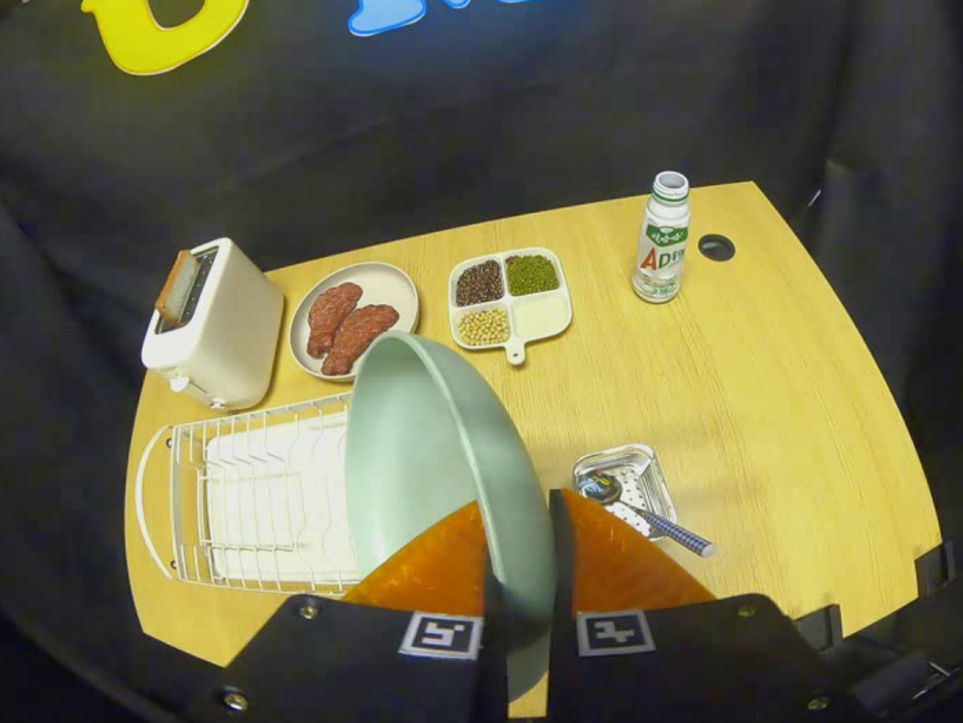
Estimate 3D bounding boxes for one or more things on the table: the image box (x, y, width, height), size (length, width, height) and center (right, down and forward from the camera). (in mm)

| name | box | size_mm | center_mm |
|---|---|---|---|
| white bottle | [631, 171, 58, 132] | [55, 51, 194] | [204, -131, 469] |

